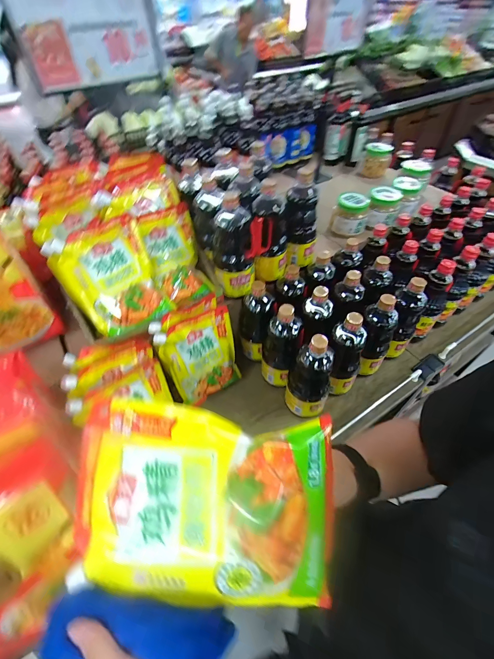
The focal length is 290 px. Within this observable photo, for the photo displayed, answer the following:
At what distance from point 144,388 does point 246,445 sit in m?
0.382

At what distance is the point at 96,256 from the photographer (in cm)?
63.8

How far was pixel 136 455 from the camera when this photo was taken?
0.292m

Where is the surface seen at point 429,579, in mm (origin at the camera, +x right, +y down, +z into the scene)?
(155, 213, 251)

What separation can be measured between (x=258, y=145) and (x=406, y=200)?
555 mm

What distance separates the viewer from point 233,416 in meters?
0.805

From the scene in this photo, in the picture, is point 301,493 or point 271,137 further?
point 271,137

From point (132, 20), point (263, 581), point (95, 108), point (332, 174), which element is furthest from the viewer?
point (95, 108)

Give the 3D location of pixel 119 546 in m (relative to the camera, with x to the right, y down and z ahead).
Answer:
(-0.117, 0.200, 0.271)

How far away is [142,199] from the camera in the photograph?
0.690 m

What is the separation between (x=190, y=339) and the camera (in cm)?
67.6

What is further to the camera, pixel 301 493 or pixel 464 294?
pixel 464 294

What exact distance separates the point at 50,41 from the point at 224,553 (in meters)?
0.950

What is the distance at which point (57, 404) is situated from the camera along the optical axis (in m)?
0.586

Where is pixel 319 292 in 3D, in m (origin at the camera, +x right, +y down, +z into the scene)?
(0.169, -0.087, 0.689)

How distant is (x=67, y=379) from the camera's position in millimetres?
555

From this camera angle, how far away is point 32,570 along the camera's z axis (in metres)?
0.433

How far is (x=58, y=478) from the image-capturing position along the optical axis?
434 millimetres

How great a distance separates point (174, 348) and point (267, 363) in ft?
0.763

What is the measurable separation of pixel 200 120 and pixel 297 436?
1.036 meters

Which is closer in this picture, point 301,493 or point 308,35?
point 301,493

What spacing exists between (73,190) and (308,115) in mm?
1048

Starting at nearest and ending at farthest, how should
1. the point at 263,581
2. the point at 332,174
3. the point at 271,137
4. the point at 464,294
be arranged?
1. the point at 263,581
2. the point at 464,294
3. the point at 271,137
4. the point at 332,174
